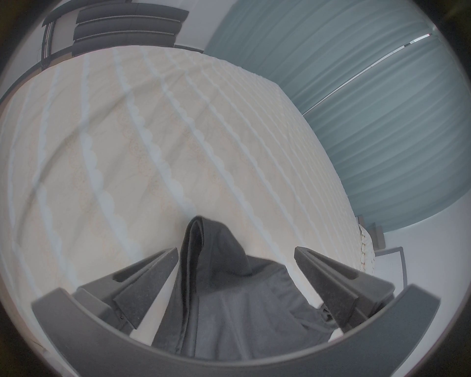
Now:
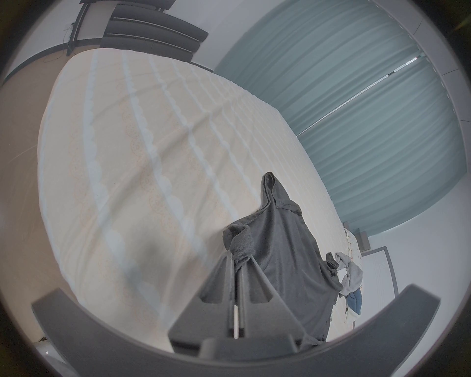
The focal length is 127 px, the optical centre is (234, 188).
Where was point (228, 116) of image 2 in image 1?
[140, 104]
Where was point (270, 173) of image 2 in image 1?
[201, 219]
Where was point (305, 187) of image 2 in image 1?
[307, 198]
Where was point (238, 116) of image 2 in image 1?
[170, 98]
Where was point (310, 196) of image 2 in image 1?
[315, 210]
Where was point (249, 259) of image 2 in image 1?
on the gripper
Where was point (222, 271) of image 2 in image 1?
on the gripper
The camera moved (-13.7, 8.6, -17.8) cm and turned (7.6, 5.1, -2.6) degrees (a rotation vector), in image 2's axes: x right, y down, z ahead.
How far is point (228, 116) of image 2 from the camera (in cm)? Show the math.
Match in image 1: (140, 104)
Lens distortion: too large to triangulate
Depth ≈ 32.6 cm
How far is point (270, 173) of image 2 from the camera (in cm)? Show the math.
Match in image 1: (201, 219)
Lens distortion: small
Corrected for the turn = (201, 219) rotated by (-7.6, -5.1, 2.6) degrees = (185, 237)
Shift in x = 185 - 270 = -85 px
Pixels from centre = 185 - 234 = -49 px
Depth = (focal length · move right - pixels from centre · move ahead) / shift = (127 · (-13.7) - (-49) · (-17.8)) / (-85) = (-1739.9 - 872.2) / (-85) = -2612.1 / (-85) = 30.7 cm
